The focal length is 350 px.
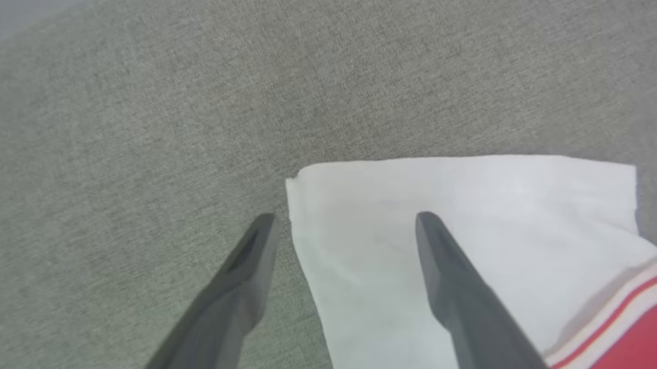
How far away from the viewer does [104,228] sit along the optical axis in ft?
0.45

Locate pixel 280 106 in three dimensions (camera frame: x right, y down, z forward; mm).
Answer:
(-18, -30, 139)

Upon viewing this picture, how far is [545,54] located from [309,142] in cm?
10.5

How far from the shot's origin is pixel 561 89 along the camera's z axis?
0.442 feet

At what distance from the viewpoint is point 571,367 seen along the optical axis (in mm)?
127

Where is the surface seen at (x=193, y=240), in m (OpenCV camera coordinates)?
(-0.051, 0.022, 0.135)

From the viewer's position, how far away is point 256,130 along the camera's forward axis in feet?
0.45

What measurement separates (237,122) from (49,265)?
90mm

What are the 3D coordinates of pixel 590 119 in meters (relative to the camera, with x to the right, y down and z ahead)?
(0.110, -0.028, 0.133)

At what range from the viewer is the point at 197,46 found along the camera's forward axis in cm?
14.3

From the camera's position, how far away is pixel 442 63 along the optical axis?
5.41 inches

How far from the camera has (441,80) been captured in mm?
137

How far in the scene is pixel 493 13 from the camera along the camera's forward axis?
0.14m

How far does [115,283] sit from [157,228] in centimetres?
2.6

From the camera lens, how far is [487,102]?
5.32 inches

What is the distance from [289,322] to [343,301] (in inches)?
0.86

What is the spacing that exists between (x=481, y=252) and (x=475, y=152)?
0.131 ft

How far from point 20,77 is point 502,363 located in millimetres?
193
